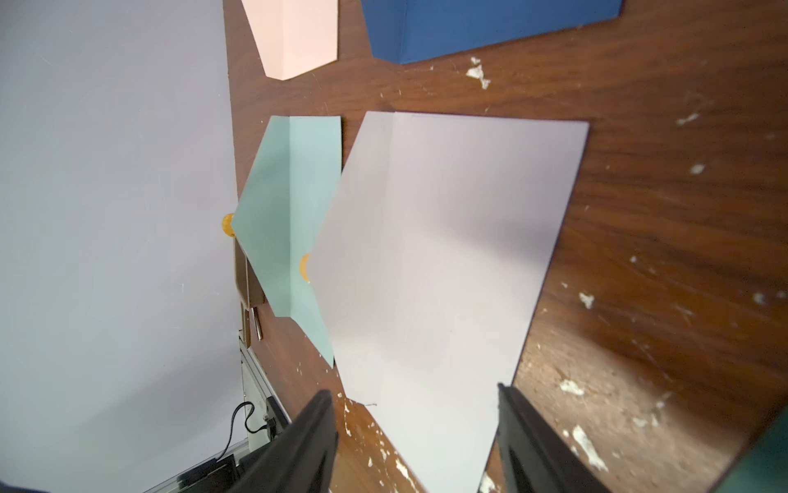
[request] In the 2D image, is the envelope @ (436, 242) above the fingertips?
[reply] Yes.
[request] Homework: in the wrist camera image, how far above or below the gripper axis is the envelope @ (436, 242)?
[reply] Approximately 1.5 cm up.
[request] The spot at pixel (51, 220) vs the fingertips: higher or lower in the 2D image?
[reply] The spot at pixel (51, 220) is higher in the 2D image.
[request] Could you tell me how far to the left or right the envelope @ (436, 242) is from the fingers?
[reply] Should be 1.8 cm to the right.
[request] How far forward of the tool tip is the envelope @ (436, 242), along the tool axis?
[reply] It's 9.0 cm.
